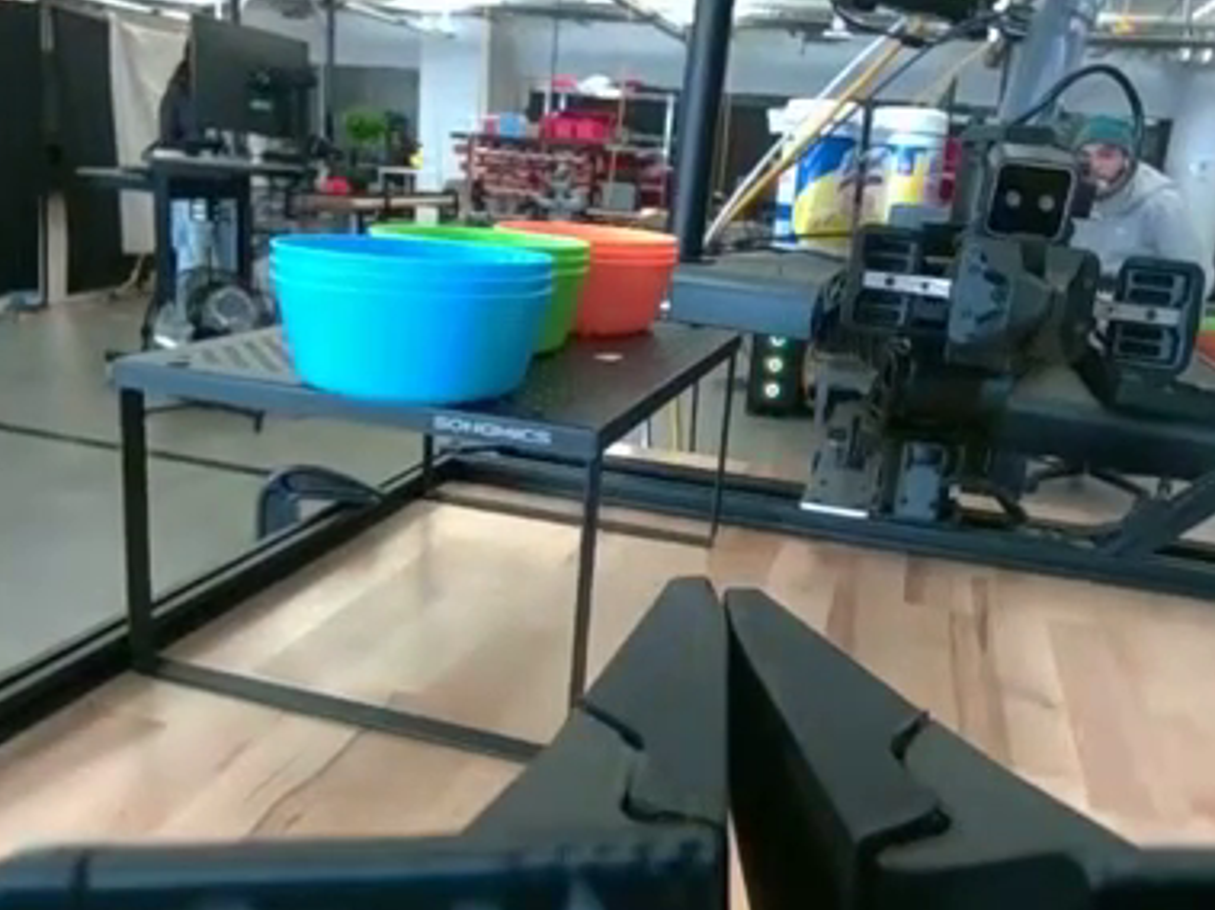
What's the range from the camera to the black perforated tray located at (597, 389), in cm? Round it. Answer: 50 centimeters
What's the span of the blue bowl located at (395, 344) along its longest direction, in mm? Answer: 104 millimeters
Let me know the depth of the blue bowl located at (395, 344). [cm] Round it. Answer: 43 centimeters
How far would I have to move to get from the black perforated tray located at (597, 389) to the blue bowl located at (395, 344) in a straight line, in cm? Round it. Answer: 11 centimeters
